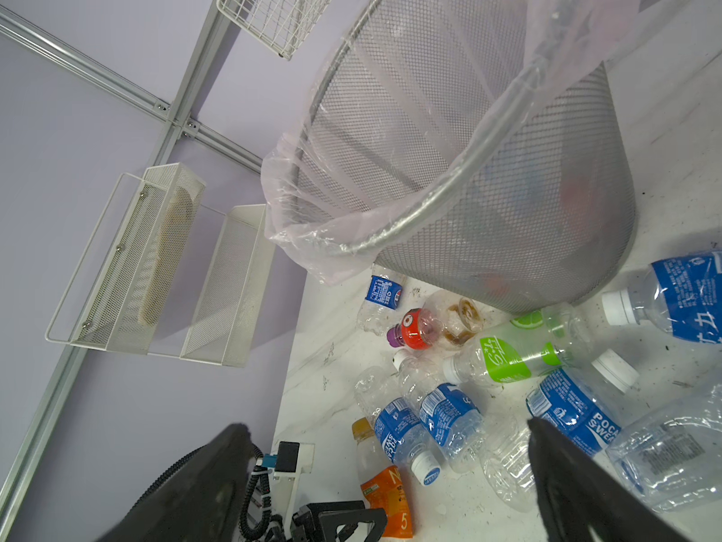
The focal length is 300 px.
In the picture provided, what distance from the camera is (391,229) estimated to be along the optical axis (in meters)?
0.161

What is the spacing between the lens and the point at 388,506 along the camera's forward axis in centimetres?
40.5

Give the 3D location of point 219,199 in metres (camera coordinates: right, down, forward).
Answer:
(-0.347, -0.166, 0.781)

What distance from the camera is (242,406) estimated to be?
0.747 metres

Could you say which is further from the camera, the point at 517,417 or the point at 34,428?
the point at 34,428

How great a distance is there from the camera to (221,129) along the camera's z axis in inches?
29.92

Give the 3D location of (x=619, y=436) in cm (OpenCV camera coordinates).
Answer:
(21.3, 12.7, 23.7)

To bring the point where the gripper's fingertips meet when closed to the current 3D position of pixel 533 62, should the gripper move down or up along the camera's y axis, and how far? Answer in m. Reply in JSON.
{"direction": "up", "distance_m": 0.131}

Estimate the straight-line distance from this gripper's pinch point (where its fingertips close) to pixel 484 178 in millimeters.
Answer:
124

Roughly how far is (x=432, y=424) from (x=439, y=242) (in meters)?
0.250

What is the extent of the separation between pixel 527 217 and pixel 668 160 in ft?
0.813

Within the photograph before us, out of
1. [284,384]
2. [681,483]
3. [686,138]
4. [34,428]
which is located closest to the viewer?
[681,483]

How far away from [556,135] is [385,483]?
0.430 m

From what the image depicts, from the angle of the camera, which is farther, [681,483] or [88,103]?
[88,103]

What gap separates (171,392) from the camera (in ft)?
2.195

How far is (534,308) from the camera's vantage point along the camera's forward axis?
0.313m

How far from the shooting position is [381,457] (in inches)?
17.48

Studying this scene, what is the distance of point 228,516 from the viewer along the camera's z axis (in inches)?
3.50

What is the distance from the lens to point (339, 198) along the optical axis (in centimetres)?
33.4

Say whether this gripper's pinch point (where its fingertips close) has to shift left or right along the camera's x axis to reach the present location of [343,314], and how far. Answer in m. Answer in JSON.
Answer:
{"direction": "left", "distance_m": 0.041}

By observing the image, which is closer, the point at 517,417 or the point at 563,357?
the point at 563,357

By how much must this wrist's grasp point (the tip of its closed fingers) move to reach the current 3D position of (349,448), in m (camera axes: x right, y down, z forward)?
(-0.024, 0.238, 0.441)

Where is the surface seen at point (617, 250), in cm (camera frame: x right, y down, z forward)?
(25.1, -1.8, 27.8)

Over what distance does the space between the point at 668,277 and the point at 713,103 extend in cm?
19.9

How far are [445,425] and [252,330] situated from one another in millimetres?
456

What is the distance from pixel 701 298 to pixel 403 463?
1.130ft

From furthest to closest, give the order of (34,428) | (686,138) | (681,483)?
(34,428) > (686,138) > (681,483)
